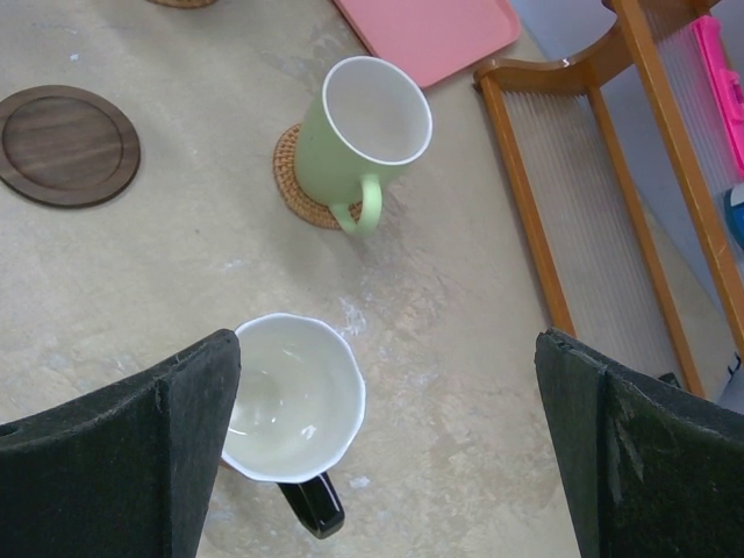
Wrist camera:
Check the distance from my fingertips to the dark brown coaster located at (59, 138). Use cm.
31.5 centimetres
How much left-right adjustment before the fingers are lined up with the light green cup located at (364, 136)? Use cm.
left by 2.0 centimetres
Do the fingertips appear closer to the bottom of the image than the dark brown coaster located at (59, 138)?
yes
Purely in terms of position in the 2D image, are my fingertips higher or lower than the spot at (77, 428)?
higher
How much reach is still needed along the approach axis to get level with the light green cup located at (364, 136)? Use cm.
25.4 centimetres
